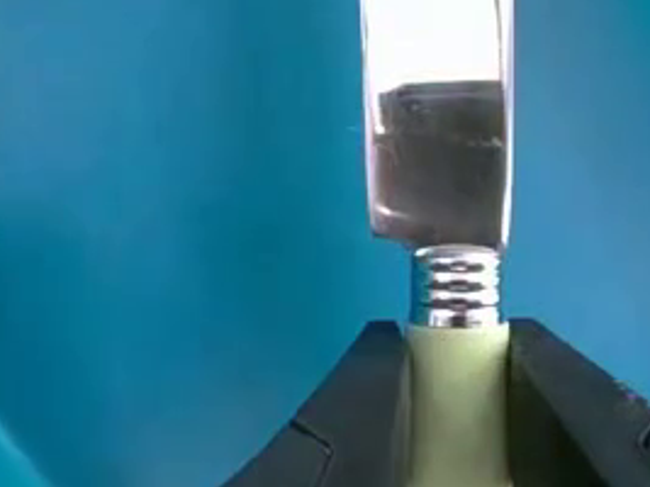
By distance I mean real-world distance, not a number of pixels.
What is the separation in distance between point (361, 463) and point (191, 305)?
6.5 cm

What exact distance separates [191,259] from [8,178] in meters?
0.029

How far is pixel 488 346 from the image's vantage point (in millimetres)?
95

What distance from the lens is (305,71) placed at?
0.411ft

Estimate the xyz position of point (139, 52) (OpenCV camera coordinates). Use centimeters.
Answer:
(-2.7, -2.9, 12.1)

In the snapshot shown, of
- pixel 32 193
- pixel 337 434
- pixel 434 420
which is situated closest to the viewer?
pixel 337 434

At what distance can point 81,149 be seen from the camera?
122mm

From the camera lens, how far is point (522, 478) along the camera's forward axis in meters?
0.089

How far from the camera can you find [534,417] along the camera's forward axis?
0.084m

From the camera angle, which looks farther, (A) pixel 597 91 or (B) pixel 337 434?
(A) pixel 597 91

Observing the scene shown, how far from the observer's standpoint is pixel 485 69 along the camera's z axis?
9.6cm

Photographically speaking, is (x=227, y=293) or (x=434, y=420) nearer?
(x=434, y=420)

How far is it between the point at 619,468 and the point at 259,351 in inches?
2.89

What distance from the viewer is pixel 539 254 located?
0.136 metres

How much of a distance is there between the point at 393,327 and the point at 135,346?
0.045 m

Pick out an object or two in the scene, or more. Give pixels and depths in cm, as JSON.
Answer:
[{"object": "knife", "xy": [434, 15], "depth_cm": 9.7}]

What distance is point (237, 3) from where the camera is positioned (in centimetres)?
12.3

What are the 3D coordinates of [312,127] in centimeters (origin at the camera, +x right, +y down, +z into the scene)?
(-0.2, -1.8, 12.7)
